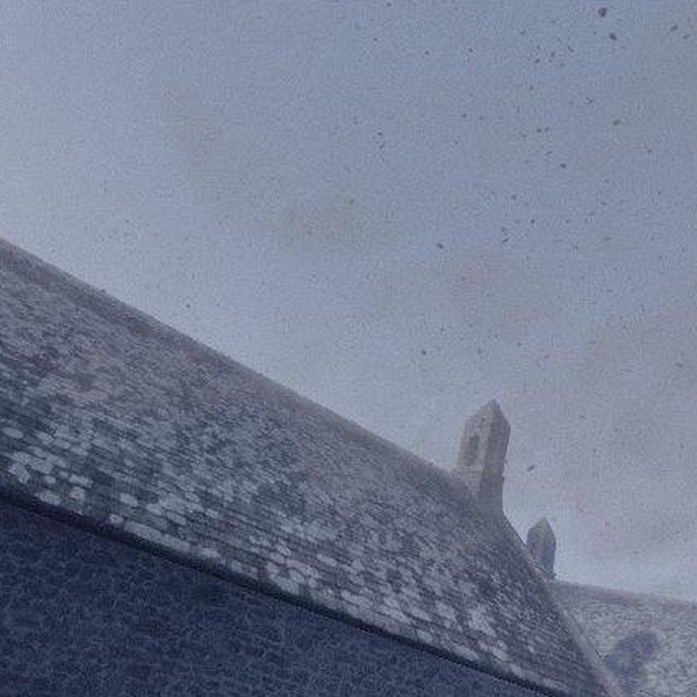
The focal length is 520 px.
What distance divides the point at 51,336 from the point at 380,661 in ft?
35.6

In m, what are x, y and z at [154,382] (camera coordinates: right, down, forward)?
(-5.23, 0.92, 14.10)

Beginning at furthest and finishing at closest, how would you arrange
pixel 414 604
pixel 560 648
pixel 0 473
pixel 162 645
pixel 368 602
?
pixel 560 648 → pixel 414 604 → pixel 368 602 → pixel 162 645 → pixel 0 473

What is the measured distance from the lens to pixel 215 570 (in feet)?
32.7

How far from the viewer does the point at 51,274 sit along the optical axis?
15.6 m

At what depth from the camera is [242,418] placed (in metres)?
15.3

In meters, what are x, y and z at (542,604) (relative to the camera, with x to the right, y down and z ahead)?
(6.24, 8.26, 17.10)

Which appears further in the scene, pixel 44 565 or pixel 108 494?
pixel 108 494

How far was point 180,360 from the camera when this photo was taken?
53.0 feet

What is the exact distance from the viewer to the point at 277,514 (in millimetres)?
12445

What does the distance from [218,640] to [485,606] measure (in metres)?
8.17

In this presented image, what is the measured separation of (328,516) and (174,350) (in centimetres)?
712

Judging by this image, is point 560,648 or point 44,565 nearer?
point 44,565

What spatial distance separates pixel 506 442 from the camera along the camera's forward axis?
23.0 m

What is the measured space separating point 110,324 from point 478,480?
15.1 meters

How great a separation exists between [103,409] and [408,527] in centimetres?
925

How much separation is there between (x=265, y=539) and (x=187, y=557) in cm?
213

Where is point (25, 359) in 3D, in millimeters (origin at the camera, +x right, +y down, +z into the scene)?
(-7192, 253, 11611)

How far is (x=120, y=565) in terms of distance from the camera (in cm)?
932

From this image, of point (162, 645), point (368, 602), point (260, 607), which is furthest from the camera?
point (368, 602)

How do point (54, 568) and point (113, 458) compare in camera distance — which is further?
point (113, 458)

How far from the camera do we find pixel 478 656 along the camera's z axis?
1267 cm

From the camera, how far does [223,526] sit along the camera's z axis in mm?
11012
